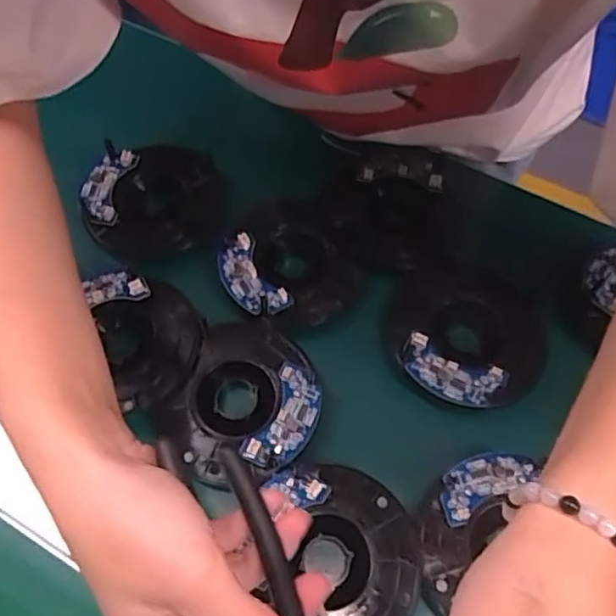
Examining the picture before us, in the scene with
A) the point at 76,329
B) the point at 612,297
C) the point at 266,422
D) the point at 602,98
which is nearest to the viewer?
the point at 76,329

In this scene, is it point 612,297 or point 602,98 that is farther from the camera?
point 602,98

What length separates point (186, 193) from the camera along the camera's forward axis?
17.65 inches

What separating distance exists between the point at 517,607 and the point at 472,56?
0.742ft

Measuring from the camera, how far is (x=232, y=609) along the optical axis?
183 mm

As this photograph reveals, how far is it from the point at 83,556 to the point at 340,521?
174 millimetres

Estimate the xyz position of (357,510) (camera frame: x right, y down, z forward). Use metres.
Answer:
(0.028, 0.115, 0.343)

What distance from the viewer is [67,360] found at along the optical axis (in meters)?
0.227

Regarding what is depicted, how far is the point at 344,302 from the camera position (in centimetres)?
42.5

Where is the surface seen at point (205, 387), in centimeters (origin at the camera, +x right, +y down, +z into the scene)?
(-6.4, 5.0, 37.4)

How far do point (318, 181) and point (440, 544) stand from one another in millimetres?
278

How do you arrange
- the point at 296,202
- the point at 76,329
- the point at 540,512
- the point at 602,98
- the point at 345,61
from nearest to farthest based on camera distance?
the point at 540,512
the point at 76,329
the point at 345,61
the point at 296,202
the point at 602,98

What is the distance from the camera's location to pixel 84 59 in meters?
0.302

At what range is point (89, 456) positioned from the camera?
20.1 cm

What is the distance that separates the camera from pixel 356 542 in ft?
1.093

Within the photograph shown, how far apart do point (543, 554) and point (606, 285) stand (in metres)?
0.280

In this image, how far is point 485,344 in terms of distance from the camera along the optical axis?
1.299 ft

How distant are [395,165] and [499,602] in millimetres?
340

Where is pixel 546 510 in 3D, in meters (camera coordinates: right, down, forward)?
(0.074, 0.063, 0.188)

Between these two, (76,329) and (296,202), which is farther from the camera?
(296,202)

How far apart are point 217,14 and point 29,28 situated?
0.279ft

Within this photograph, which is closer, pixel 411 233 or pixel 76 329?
pixel 76 329

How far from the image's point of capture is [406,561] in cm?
32.8
